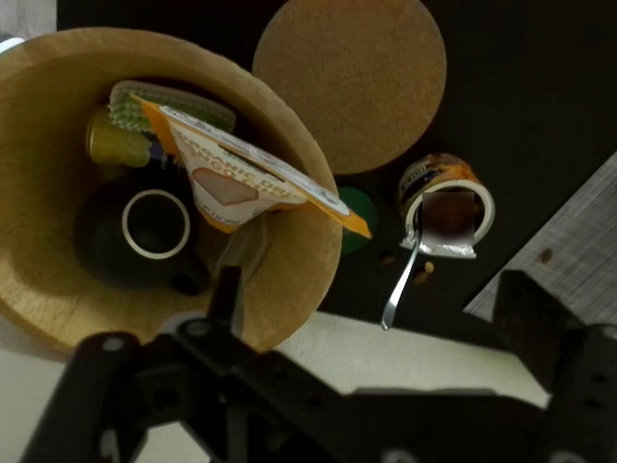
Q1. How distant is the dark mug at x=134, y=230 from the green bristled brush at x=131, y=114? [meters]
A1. 0.097 meters

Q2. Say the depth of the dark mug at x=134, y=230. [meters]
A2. 0.389 meters

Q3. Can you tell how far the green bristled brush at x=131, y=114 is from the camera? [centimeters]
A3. 39.5 centimeters

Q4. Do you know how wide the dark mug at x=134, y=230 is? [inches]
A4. 4.3 inches

